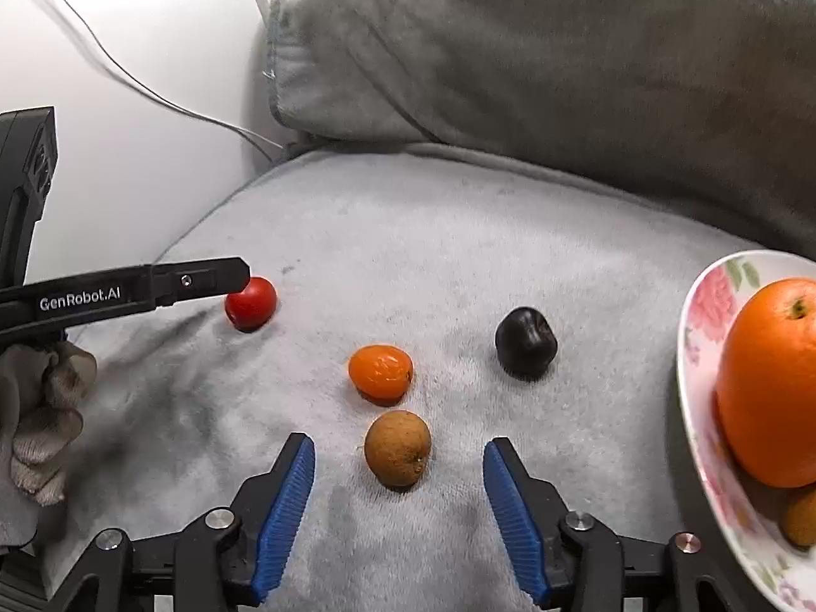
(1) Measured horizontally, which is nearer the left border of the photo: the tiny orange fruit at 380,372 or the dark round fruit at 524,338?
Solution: the tiny orange fruit
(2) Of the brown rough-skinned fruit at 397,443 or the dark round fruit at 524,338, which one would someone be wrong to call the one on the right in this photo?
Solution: the brown rough-skinned fruit
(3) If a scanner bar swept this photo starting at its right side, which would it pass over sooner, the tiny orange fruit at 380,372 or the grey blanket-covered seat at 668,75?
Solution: the grey blanket-covered seat
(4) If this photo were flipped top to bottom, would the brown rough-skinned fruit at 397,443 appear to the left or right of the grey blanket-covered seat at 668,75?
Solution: left
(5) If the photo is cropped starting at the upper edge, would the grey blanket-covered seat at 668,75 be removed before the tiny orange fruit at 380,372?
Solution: yes
